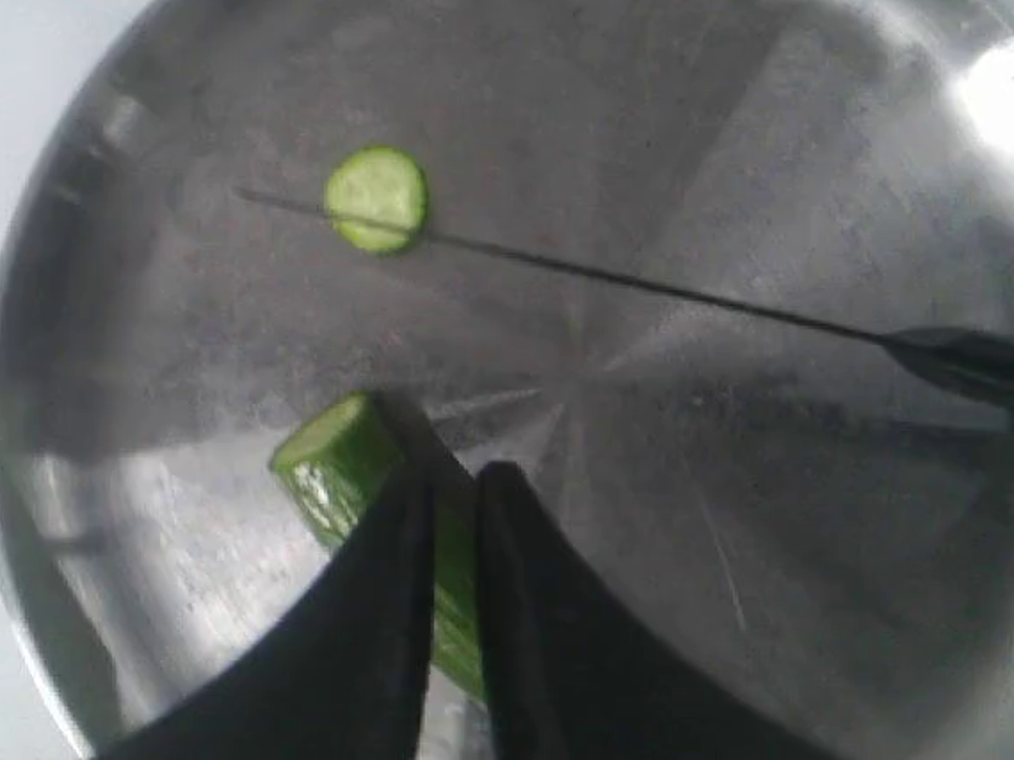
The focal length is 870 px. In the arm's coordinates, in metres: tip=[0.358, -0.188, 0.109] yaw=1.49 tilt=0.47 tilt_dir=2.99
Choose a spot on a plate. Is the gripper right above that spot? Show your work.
Plate: at (765, 139)
Where the gripper would land: (436, 472)
Error right in the image ≈ 0.076 m
Error up in the image ≈ 0.077 m
Image right, in the arm's axes = (cos(yaw), sin(yaw)) = (cos(1.49), sin(1.49)) = (0.081, 0.997)
Image up, in the arm's axes = (-sin(yaw), cos(yaw)) = (-0.997, 0.081)
Move = error right · image right + error up · image up = 0.076 · (0.081, 0.997) + 0.077 · (-0.997, 0.081) = (-0.071, 0.082) m
New position = tip + move = (0.358, -0.188) + (-0.071, 0.082) = (0.287, -0.106) m
Distance to move = √((-0.071)² + 0.082²) = 0.108 m
Lined up (within 0.02 m)? 0.108 ≥ 0.02, so no
